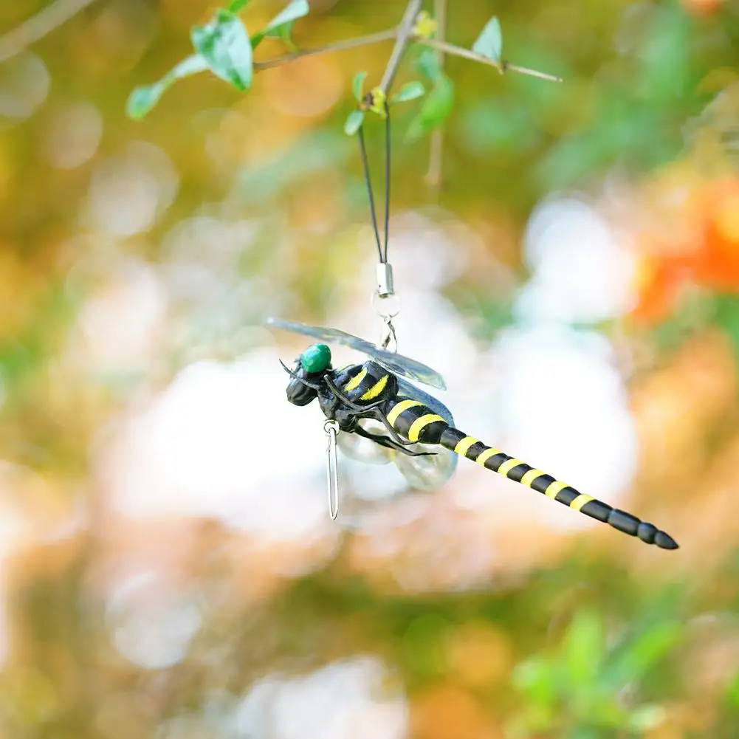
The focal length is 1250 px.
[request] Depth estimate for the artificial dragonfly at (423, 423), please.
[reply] approximately 28.2 cm
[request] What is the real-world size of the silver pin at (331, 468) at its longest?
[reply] approximately 2.4 cm
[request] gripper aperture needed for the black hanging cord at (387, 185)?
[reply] approximately 0.6 cm
